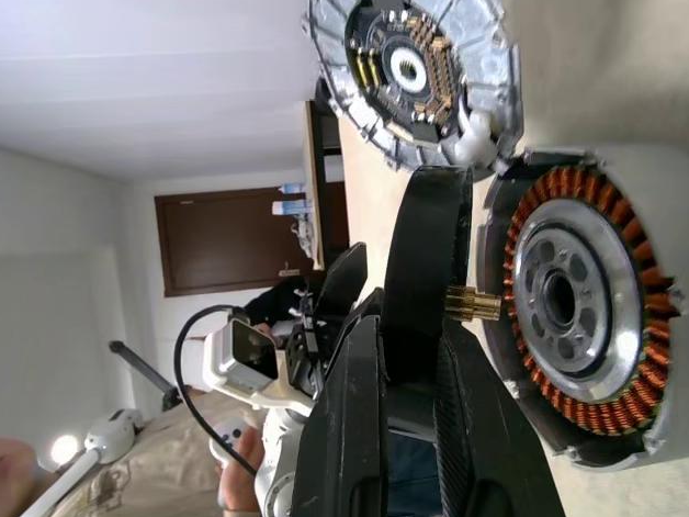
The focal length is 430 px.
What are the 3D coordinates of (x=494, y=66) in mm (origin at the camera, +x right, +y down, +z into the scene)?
(43, -55, 123)

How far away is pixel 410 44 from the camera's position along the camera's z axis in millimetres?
142

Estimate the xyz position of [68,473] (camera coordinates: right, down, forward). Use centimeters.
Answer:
(-52.8, 41.2, 81.4)

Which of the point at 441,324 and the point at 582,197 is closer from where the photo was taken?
the point at 441,324

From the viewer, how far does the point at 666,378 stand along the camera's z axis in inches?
4.10

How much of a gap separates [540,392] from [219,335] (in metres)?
0.208

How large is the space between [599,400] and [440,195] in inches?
3.21

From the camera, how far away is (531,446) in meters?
0.063

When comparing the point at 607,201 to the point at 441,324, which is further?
the point at 607,201

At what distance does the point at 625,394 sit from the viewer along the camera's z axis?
4.61 inches

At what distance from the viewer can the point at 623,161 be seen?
112mm

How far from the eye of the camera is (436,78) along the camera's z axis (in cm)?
14.5

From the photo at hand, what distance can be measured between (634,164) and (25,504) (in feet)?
3.429

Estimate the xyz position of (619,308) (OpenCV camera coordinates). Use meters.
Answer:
(0.073, 0.013, 0.115)

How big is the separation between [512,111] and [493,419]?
9.7 cm

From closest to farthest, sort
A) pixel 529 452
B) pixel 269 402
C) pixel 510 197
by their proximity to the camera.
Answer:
pixel 529 452 < pixel 510 197 < pixel 269 402

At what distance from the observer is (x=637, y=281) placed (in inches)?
4.24

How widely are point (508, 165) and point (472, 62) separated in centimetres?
3.5

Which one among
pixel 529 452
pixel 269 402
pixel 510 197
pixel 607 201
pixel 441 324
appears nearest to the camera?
pixel 529 452

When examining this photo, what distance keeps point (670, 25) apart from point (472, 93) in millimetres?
53

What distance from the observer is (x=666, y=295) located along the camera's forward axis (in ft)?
0.334

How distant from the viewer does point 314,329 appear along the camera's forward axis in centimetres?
30.7

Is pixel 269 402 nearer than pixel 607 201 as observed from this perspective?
No
